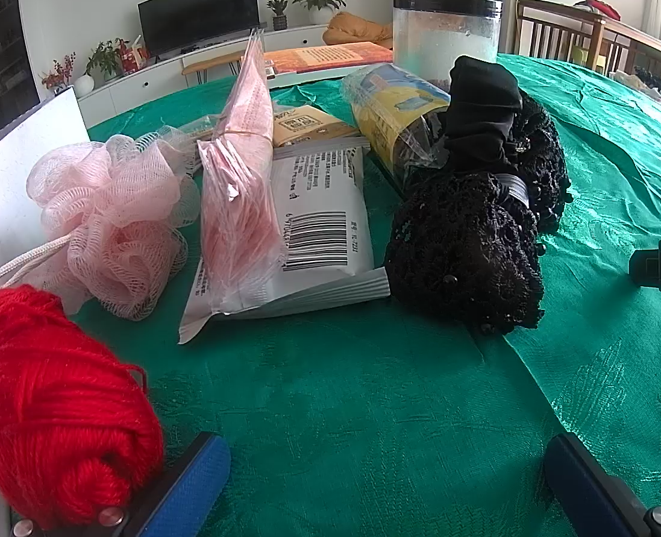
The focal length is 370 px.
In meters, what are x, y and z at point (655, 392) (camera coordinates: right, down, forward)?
(0.125, 0.043, 0.096)

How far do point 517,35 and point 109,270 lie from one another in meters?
2.661

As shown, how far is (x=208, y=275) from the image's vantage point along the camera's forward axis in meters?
0.134

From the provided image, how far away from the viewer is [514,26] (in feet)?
6.071

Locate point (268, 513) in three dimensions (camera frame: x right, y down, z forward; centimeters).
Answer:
(-2.1, 6.9, 9.0)

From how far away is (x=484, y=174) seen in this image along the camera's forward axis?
12.2 centimetres

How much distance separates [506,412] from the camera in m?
0.103

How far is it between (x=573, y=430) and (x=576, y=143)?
268mm

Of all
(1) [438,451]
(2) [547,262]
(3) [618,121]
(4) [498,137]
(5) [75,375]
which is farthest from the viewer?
(3) [618,121]

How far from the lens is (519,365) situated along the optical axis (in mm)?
115

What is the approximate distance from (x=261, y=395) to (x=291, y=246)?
0.057m

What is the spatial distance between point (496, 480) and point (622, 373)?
7.0cm

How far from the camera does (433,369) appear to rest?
0.119 meters

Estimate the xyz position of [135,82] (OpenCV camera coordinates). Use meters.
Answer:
(-1.458, -1.407, 2.201)

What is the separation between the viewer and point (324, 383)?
0.120 meters

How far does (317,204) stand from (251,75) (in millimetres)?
96

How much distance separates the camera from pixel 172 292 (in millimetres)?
163

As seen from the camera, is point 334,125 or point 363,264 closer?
point 363,264

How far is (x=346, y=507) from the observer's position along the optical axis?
0.089 m

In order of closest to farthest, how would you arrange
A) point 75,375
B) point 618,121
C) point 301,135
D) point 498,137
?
point 75,375 < point 498,137 < point 301,135 < point 618,121

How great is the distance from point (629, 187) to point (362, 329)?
23.7 cm

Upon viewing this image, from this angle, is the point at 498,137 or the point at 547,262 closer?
the point at 498,137

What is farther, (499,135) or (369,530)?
(499,135)
